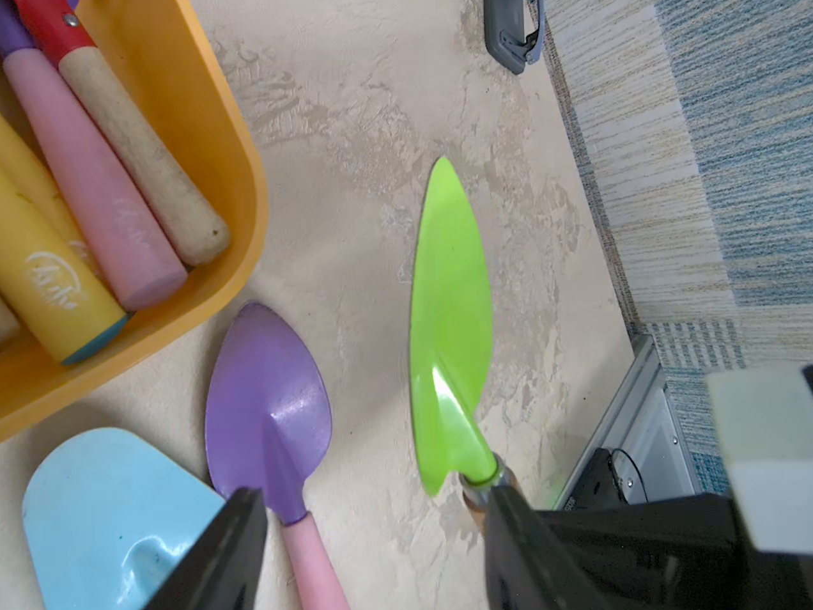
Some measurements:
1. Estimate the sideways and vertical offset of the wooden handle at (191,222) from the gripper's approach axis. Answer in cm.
Left 7.4 cm; up 2.5 cm.
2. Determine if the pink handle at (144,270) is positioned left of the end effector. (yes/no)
Yes.
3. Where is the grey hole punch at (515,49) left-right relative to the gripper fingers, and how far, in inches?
Right 5.3 in.
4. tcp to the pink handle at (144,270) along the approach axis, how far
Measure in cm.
About 7.5 cm.
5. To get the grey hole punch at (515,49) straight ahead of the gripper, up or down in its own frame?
Up.
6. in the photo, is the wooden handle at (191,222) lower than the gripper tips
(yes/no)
No.
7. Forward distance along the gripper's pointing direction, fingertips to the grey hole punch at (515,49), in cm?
About 40.3 cm.
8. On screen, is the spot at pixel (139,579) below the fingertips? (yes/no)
Yes.
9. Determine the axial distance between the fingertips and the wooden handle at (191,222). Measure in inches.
About 3.8 in.
